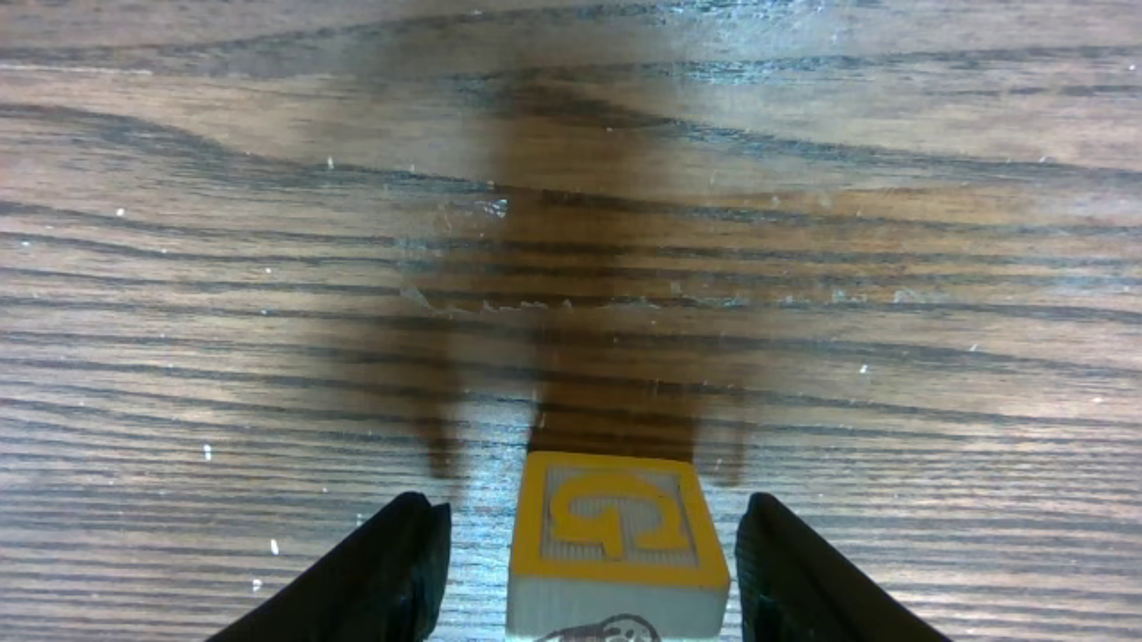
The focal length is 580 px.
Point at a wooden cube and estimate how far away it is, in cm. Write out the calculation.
Position in the image: (620, 573)
Opposite edges: (512, 546), (721, 550)
Size in the image = √((721 - 512)² + (550 - 546)²) = 209 px
Real size ≈ 3.0 cm
Distance = focal length × real size / size in the image = 580 × 3.0 / 209 = 8.3 cm
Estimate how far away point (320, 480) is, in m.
0.106
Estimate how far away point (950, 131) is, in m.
0.084
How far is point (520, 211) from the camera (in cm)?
8.9
